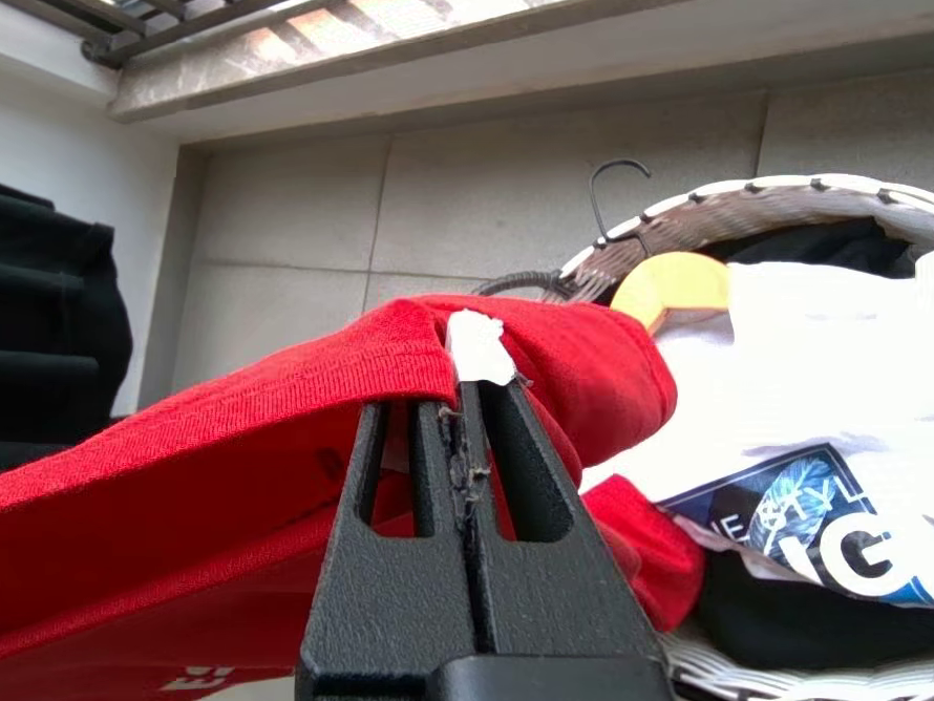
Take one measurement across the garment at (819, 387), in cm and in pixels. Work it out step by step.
Physical span ≈ 20.0 cm
Opposite edges: (819, 267), (819, 582)
Span in the image = 582 - 267 = 315 px
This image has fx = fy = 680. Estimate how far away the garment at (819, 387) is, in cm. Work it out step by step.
Distance = focal length * physical span / span in the image = 680 * 20.0 / 315 = 43.2 cm
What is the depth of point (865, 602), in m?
0.424
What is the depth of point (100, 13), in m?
1.174
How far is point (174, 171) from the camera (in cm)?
144.7
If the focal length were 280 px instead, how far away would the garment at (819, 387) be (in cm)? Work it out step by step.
Distance = focal length * physical span / span in the image = 280 * 20.0 / 315 = 17.8 cm
